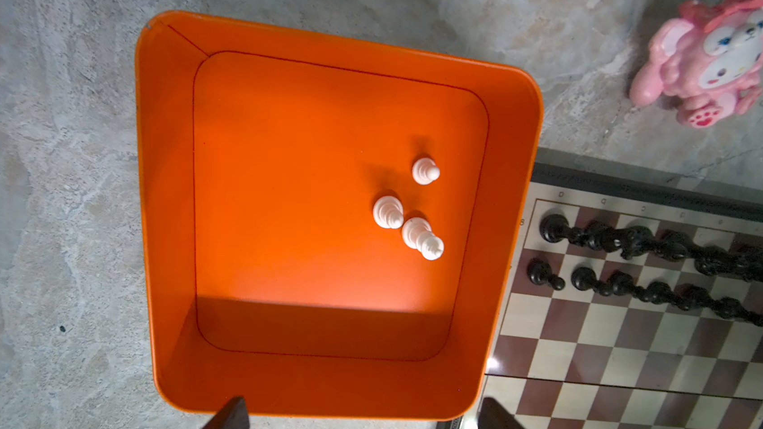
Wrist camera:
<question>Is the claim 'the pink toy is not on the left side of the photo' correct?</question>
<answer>Yes</answer>
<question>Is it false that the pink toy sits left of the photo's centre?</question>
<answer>Yes</answer>
